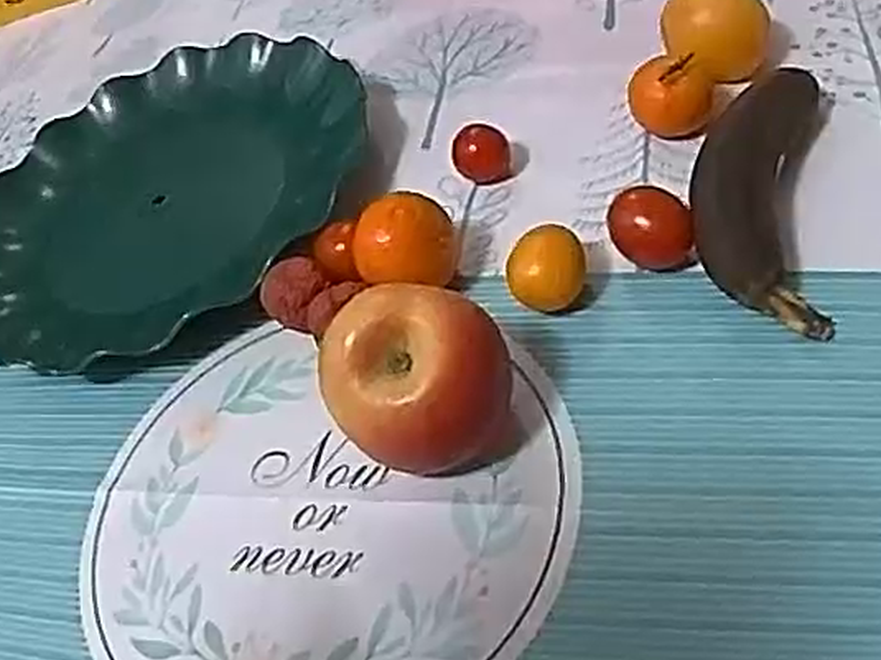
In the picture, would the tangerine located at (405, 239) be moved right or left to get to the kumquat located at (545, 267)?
Right
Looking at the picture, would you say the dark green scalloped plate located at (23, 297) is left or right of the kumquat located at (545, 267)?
Left
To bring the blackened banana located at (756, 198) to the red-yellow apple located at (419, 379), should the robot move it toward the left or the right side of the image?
Left
